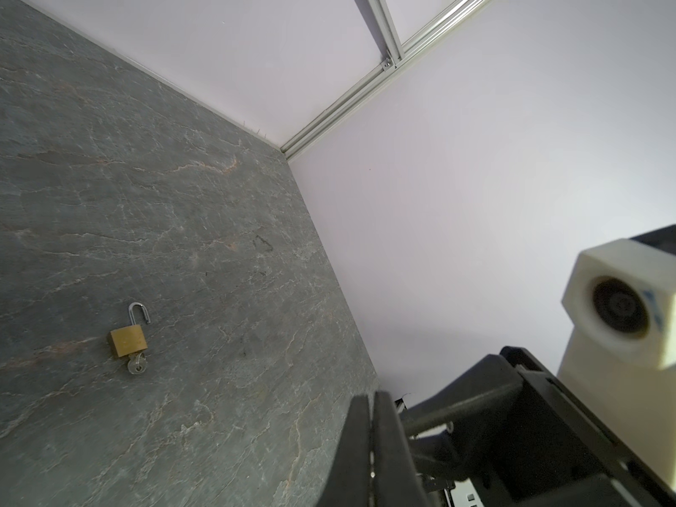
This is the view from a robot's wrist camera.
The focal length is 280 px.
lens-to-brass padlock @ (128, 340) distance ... 28.9 cm
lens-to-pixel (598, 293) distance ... 9.5 cm
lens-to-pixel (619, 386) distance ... 10.0 cm
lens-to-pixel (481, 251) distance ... 64.7 cm
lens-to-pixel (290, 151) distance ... 85.0 cm
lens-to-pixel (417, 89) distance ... 71.7 cm
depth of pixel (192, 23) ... 50.2 cm
